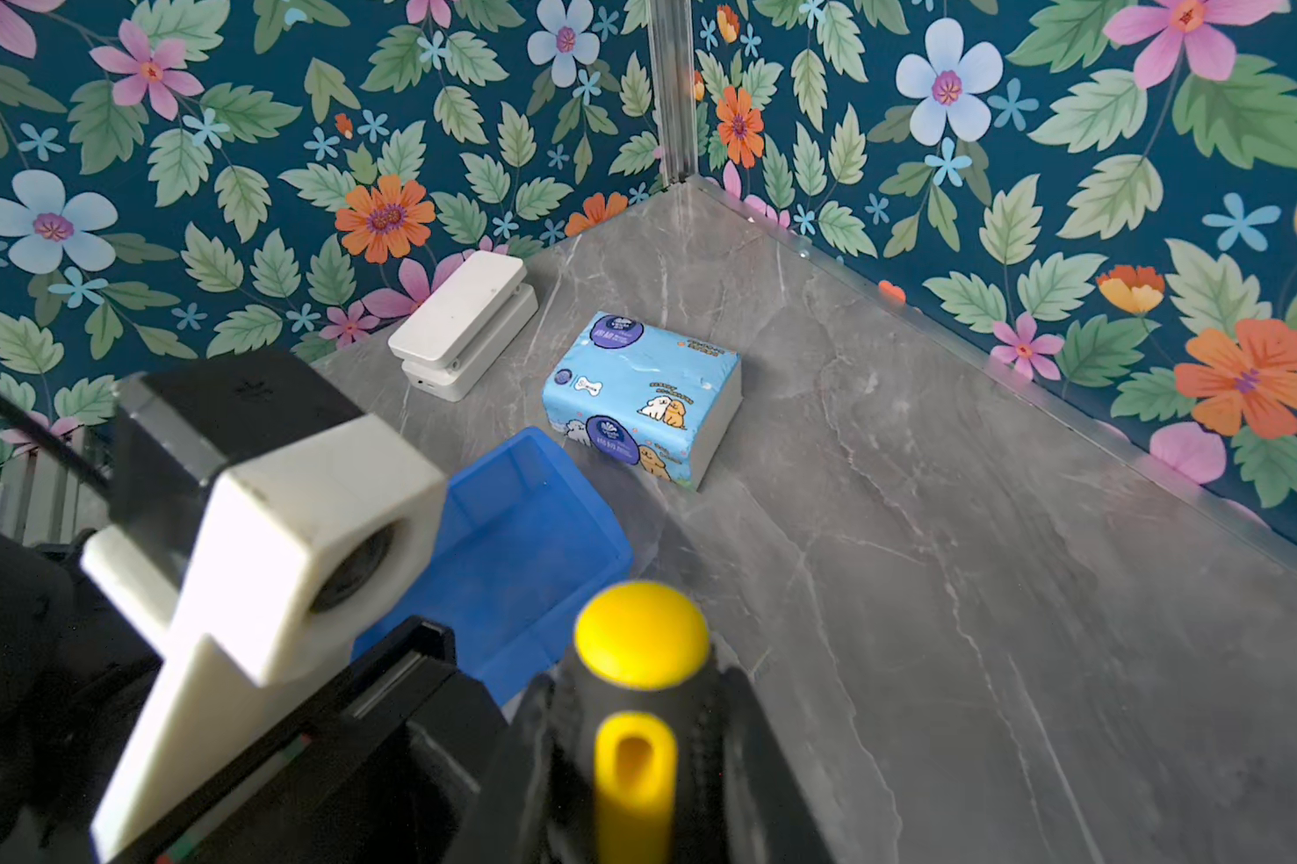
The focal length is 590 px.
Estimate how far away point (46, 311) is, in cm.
54.2
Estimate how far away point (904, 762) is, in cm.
32.4
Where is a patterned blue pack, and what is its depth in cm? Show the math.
Pixel: (642, 388)
Opposite edges: (616, 458), (667, 331)
Apparent size = √((667 − 616)² + (458 − 331)²) = 137 px
True size ≈ 10.5 cm
Depth = focal length × true size / apparent size = 590 × 10.5 / 137 = 45.2 cm
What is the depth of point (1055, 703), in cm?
33.3
